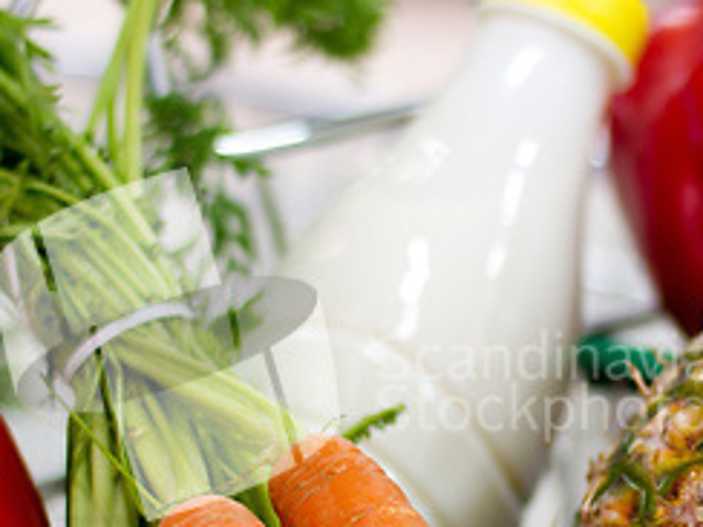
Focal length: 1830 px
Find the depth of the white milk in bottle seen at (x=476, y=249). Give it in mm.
I'd estimate 404mm.
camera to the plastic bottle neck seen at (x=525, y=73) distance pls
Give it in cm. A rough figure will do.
Roughly 42cm from the viewpoint.
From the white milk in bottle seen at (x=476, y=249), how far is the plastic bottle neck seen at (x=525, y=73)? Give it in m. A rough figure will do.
It's about 0.05m.
